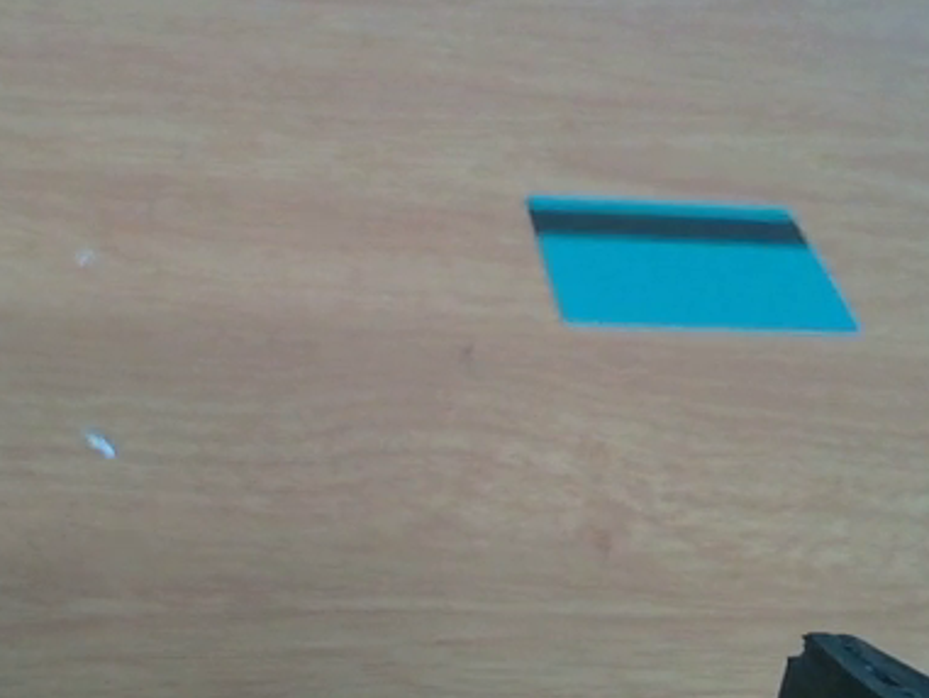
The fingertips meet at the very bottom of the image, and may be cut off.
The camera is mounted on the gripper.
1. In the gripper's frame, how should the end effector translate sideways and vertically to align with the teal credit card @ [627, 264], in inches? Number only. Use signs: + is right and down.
3.2, 0.9
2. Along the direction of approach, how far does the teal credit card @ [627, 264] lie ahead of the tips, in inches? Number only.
7.4
